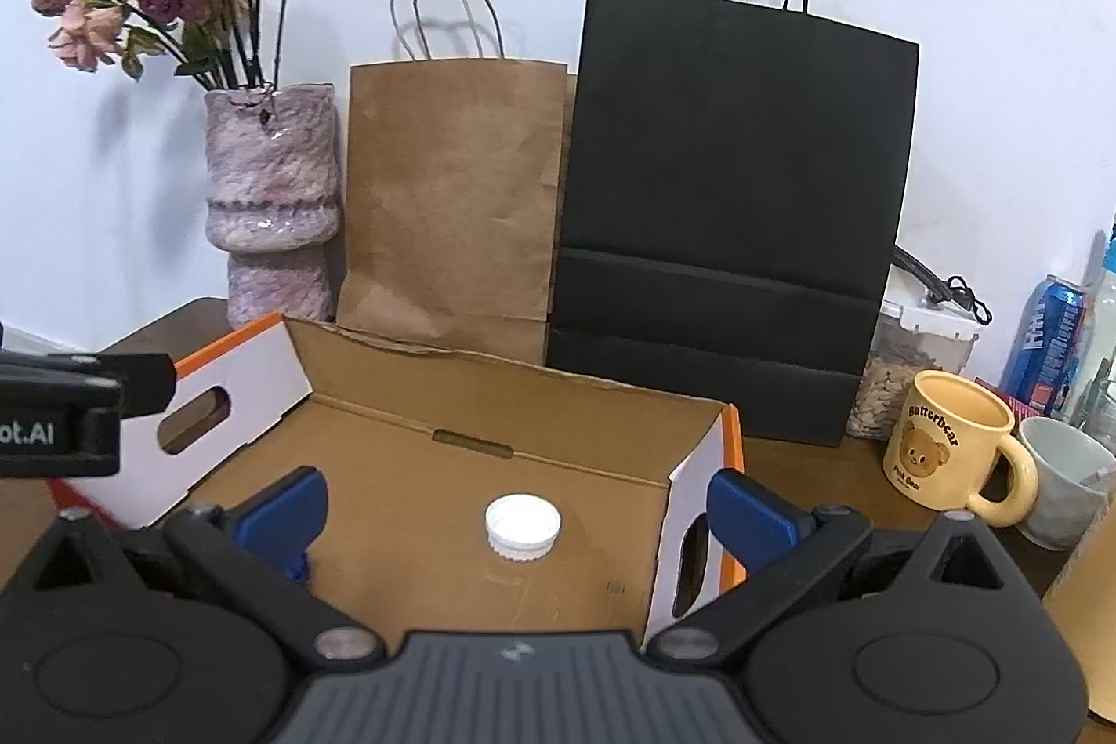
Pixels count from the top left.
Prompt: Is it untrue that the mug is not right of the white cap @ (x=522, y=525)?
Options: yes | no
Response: yes

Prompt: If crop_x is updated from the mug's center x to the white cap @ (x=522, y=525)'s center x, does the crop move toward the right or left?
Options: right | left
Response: left

